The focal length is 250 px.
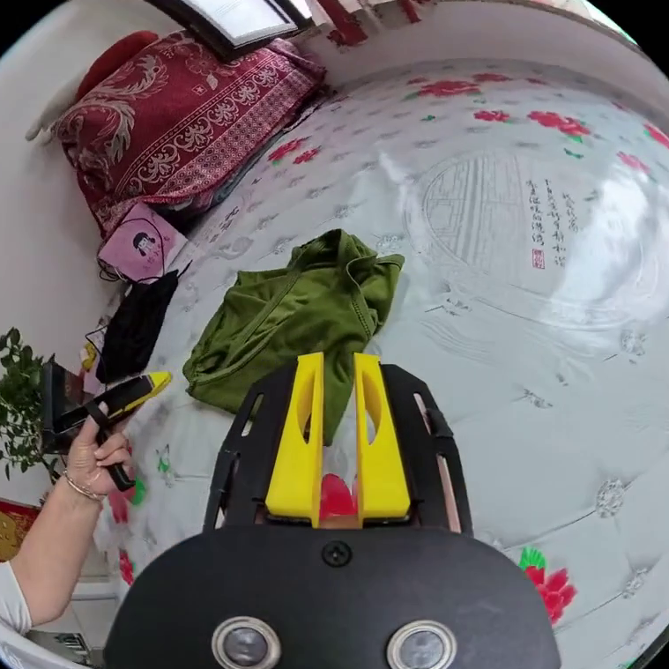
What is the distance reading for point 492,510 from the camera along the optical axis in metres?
0.13

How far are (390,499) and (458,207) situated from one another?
0.34 m

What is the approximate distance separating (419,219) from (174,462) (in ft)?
1.59

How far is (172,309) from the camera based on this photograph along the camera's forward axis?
19.65 inches

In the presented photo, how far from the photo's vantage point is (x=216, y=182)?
25.44 inches

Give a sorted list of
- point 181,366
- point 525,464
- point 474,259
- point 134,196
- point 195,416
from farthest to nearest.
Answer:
point 134,196, point 181,366, point 195,416, point 474,259, point 525,464

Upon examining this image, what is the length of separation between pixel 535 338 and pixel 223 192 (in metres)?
0.87

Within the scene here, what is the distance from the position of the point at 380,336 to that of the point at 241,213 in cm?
51.3

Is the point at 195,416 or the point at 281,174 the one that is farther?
the point at 281,174

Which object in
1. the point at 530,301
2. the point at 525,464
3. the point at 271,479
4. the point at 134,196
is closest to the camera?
the point at 271,479

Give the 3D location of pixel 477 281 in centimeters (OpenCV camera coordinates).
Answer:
(14.3, -5.6, 22.4)

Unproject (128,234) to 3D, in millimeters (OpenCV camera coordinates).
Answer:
(-564, -298, 517)

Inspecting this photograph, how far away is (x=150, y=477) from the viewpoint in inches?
11.87

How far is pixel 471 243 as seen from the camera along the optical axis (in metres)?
0.25

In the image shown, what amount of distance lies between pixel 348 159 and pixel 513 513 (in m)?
0.60

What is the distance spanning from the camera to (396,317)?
0.25m

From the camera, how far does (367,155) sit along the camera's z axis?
0.43m

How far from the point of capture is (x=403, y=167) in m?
0.36

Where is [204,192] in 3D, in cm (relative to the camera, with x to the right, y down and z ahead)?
(-38.6, -44.2, 63.3)

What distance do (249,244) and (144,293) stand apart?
288 mm

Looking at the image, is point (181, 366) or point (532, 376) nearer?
point (532, 376)

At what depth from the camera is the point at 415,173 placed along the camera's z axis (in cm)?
34.3
